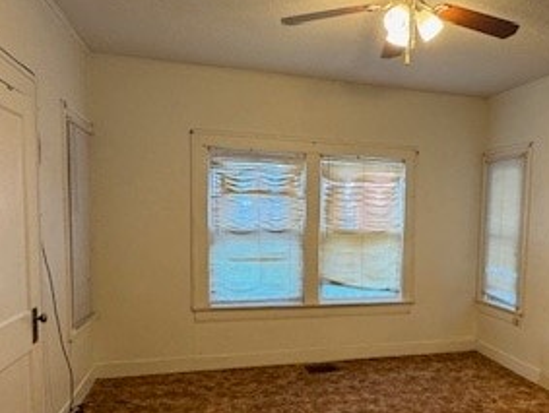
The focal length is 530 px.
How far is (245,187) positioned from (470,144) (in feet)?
7.29

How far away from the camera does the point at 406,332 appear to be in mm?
5012

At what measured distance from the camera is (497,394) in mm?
3830

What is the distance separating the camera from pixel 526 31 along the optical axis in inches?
129

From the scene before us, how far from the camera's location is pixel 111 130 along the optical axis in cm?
464

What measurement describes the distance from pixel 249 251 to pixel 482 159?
2437 millimetres

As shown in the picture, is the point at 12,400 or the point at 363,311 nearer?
the point at 12,400

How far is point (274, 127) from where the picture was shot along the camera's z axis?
15.8 ft

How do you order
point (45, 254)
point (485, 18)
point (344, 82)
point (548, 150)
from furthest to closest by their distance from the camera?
1. point (344, 82)
2. point (548, 150)
3. point (45, 254)
4. point (485, 18)

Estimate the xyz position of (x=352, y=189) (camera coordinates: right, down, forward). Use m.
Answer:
(0.76, -0.16, 5.00)

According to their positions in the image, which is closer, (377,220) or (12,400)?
(12,400)

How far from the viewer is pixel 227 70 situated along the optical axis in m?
4.78

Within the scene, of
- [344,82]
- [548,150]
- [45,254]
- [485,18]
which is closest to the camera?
[485,18]

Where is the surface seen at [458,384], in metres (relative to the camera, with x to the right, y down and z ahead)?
(1.52, 1.48, 4.09)

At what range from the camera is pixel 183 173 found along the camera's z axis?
474cm

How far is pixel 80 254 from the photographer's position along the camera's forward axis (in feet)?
13.8

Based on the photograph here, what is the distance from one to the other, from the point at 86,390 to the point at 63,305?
891 mm

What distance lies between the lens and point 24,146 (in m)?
3.06

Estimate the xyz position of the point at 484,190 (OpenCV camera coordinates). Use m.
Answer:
(2.10, -0.16, 5.07)

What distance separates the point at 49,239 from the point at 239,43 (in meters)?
1.83

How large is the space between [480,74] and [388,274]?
2001 millimetres

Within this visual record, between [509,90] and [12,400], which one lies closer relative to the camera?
[12,400]

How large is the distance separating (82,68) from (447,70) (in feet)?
9.09
